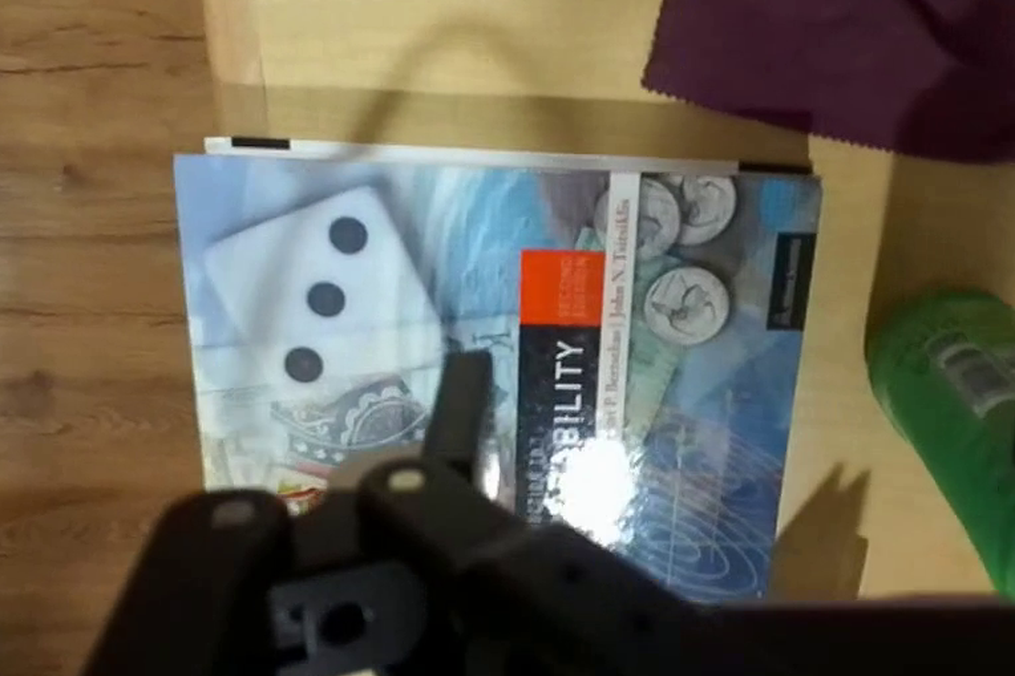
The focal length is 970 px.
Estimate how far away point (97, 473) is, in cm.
131.6
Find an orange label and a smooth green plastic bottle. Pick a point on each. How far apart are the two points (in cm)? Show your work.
Orange label: pixel (558, 270), depth ≈ 37.0 cm
Smooth green plastic bottle: pixel (949, 349), depth ≈ 35.8 cm
Gap across the image ≈ 14.7 cm
Depth gap = 37.0 - 35.8 = 1.2 cm
Distance = √(gap across the image² + depth gap²) = √(14.7² + 1.2²) = 14.7 cm
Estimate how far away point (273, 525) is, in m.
0.11
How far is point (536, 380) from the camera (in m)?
0.39
